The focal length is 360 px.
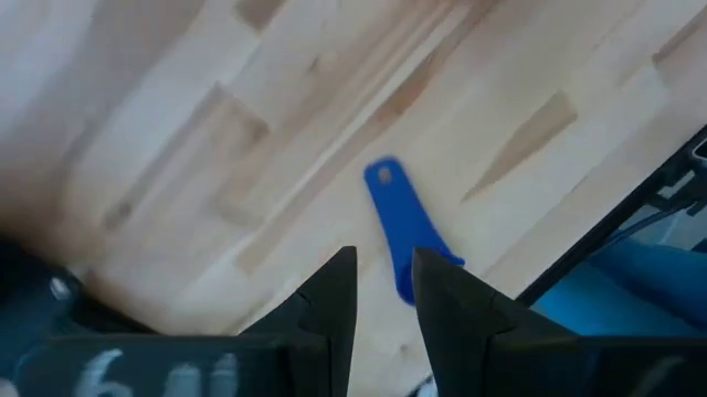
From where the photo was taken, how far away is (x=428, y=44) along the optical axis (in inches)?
9.61

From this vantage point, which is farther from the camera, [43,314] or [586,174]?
[586,174]

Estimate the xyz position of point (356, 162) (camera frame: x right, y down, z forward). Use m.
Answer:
(0.000, -0.029, 0.264)

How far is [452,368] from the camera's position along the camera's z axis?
76 millimetres

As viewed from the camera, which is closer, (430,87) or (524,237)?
(430,87)

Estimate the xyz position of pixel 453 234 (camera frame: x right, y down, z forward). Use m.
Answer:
(0.083, 0.028, 0.304)

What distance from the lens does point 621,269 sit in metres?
0.350

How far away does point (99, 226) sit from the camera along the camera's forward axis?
0.796 ft

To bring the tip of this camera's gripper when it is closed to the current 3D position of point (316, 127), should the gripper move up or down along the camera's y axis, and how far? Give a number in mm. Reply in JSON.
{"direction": "up", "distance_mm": 71}

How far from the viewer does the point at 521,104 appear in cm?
27.4

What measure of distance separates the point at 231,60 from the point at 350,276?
190 millimetres

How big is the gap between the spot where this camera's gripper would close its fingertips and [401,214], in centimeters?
14.2

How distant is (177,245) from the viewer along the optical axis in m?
0.259

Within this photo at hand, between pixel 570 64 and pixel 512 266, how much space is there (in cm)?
17.6

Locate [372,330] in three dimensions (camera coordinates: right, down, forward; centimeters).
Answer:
(1.5, 11.7, 32.4)

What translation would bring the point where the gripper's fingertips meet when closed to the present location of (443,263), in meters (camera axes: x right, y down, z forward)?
(0.013, -0.003, -0.017)

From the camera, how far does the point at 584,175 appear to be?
0.310 m

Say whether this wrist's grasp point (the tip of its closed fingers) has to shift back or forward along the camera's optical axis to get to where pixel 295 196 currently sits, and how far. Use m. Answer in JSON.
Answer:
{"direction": "forward", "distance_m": 0.155}

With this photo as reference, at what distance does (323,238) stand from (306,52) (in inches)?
5.34

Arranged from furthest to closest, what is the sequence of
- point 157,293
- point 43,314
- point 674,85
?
point 674,85, point 157,293, point 43,314

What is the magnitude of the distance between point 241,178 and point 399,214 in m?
0.113

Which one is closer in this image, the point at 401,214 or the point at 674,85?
the point at 401,214

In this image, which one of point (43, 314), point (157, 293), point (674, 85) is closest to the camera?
point (43, 314)

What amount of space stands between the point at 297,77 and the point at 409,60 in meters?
0.077

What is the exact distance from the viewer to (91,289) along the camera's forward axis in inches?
10.14

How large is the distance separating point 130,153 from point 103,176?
0.080 feet

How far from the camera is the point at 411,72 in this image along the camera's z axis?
0.816 feet
